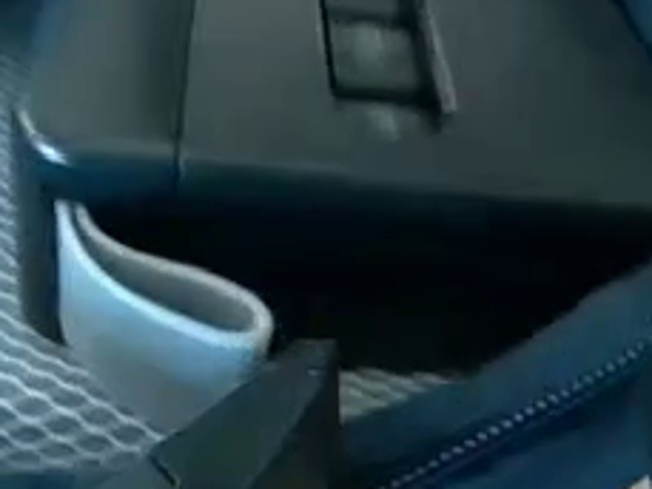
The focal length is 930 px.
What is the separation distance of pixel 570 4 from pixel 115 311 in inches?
3.86

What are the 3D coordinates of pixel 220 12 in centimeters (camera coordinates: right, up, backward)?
(-1.6, 3.6, -14.3)

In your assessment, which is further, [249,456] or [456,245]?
[456,245]

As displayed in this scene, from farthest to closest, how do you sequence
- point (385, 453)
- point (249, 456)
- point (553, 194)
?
point (553, 194), point (385, 453), point (249, 456)

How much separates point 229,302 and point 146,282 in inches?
0.44

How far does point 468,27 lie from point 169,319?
0.073 meters

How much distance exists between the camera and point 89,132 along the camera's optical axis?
0.401 feet

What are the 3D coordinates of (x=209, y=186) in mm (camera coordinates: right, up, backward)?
(-15, 8, -122)

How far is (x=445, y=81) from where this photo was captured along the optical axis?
0.142m

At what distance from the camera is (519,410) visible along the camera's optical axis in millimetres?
102

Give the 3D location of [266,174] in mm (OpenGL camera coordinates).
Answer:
(-8, 9, -124)

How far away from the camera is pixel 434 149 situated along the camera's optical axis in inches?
5.19

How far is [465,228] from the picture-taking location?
130 millimetres

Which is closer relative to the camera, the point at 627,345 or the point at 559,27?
the point at 627,345

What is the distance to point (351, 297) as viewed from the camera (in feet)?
0.452

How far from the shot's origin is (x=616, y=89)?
14.9 centimetres

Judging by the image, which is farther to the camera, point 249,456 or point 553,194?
point 553,194

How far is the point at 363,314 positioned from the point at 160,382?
1.35 inches

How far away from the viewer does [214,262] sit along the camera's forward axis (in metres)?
0.130

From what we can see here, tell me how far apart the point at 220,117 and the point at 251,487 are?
2.69 inches

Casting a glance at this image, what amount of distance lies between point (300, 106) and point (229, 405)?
5.8cm

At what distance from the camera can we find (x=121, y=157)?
12.1 centimetres

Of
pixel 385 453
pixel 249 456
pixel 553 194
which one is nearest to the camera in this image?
pixel 249 456
